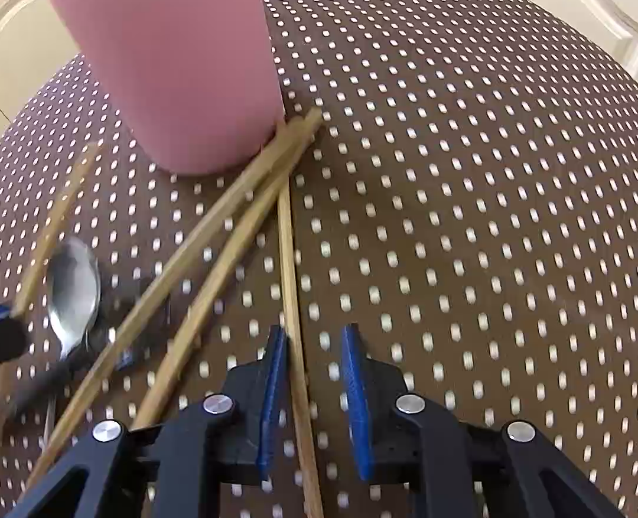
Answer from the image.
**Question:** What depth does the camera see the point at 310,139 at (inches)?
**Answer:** 6.5

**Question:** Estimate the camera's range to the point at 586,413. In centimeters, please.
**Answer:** 10.9

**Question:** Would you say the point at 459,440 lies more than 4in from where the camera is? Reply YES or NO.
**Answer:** NO

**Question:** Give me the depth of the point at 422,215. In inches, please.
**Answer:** 5.8

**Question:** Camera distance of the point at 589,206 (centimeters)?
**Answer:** 14.4

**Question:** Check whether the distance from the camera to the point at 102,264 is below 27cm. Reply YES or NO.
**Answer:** YES

